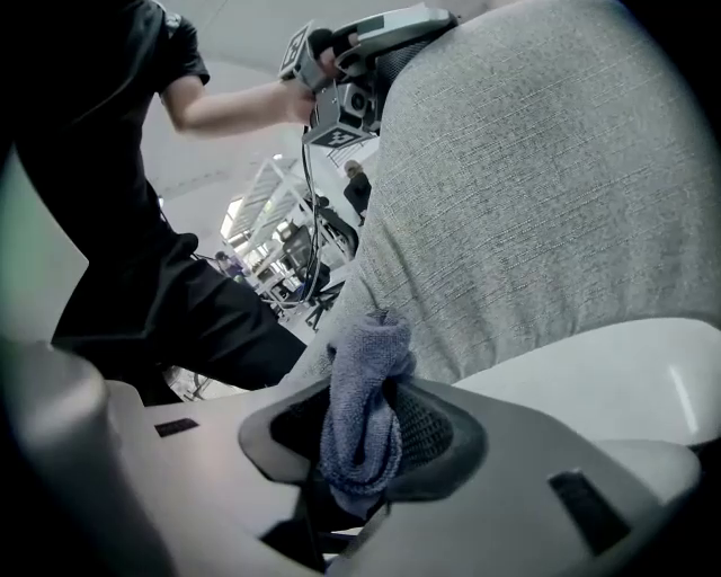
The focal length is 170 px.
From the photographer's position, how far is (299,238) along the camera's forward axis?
1.885 meters

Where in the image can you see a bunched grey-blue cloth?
(364,388)

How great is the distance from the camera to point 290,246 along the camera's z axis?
6.578 ft
